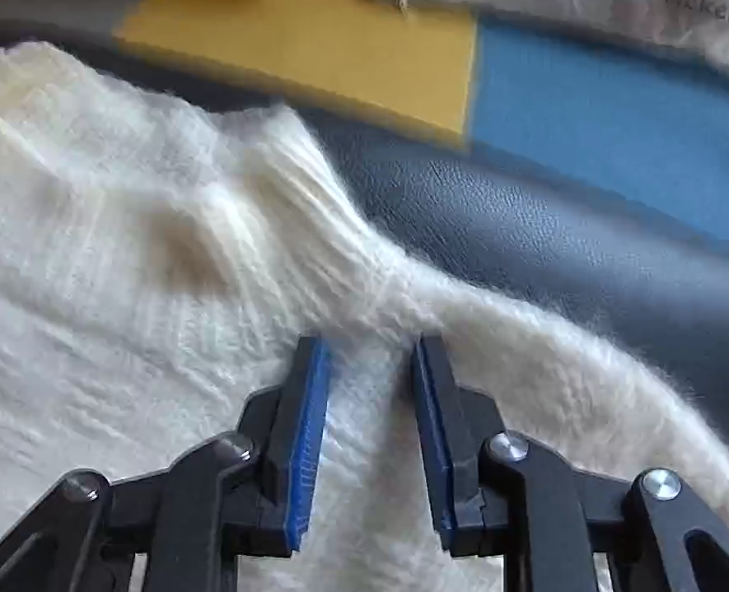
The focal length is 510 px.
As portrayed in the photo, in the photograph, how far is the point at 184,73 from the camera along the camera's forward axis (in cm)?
17.0

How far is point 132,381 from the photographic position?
0.12 metres

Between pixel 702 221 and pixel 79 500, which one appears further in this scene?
pixel 702 221

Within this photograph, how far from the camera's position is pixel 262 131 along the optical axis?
144mm

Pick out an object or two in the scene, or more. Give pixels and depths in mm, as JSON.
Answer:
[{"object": "cream knitted sweater", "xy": [63, 332], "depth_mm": 120}]

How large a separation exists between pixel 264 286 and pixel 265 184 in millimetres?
29

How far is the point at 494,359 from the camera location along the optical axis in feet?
0.38

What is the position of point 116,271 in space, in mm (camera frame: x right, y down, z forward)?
(-67, -5, 126)

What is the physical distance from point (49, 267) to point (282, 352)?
7.3 cm

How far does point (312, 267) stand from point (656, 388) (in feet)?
0.30

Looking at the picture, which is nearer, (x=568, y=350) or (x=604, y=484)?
(x=604, y=484)

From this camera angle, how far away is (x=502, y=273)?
0.449ft

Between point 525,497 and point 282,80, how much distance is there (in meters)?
0.42

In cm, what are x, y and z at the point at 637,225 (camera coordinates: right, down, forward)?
(9.5, -2.2, 15.7)

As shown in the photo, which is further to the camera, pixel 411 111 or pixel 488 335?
pixel 411 111

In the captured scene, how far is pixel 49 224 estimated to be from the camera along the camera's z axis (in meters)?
0.13

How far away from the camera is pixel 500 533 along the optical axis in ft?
0.23

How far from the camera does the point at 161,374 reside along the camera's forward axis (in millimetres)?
118
